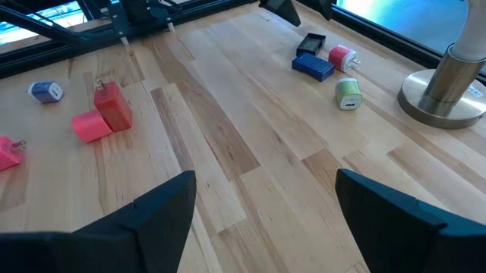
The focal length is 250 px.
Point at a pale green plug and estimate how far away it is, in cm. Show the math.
Pixel: (348, 92)
Opposite edges: (348, 77), (348, 110)
Span in the image = 110 - 77 = 33 px
True span ~ 4.5 cm
Depth = focal length * true span / span in the image = 250 * 4.5 / 33 = 34.1 cm
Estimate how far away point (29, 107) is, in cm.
42.0
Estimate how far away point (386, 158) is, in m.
0.288
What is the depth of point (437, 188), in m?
0.257
